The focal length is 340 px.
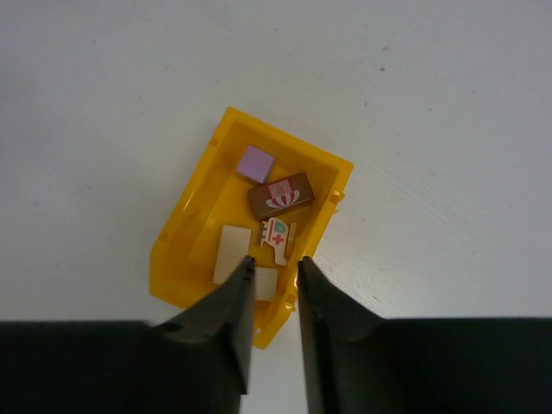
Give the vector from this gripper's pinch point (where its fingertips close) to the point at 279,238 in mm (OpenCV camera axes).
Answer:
(2, 5, 185)

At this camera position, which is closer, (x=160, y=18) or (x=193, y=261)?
(x=193, y=261)

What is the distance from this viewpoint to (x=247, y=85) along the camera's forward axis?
1.219 ft

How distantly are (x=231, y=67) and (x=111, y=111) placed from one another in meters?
0.138

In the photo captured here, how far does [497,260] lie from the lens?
35.2 cm

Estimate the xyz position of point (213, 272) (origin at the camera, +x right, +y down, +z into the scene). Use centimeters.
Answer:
(-6.7, 6.4, 33.9)

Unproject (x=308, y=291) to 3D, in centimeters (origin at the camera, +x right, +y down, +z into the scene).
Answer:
(0.9, 2.6, 10.5)

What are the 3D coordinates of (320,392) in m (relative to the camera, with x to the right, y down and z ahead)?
(0.010, 0.043, 0.080)

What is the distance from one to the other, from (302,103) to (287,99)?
0.66 inches

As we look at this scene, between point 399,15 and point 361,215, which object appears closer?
point 361,215

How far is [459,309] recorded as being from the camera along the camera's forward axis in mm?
343

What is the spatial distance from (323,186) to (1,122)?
0.346m

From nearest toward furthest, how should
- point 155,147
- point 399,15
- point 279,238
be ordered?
point 279,238 → point 155,147 → point 399,15

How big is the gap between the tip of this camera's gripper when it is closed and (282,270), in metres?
0.188

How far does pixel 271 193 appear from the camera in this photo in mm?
324

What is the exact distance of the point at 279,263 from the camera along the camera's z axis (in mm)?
330

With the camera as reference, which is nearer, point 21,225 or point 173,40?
point 21,225

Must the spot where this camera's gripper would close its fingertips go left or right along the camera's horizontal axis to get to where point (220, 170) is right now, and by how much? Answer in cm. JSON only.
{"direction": "left", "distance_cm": 5.3}

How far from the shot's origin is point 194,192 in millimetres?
280

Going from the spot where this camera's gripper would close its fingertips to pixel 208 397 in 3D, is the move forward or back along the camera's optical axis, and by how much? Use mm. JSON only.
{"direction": "back", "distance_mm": 87}

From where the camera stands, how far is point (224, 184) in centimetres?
35.1

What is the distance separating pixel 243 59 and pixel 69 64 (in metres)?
0.191

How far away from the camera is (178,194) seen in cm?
35.1

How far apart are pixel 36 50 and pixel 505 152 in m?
0.530

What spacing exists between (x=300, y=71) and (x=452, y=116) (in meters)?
0.177

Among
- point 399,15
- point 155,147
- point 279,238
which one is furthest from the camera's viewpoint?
point 399,15

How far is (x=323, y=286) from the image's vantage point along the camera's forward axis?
105 mm
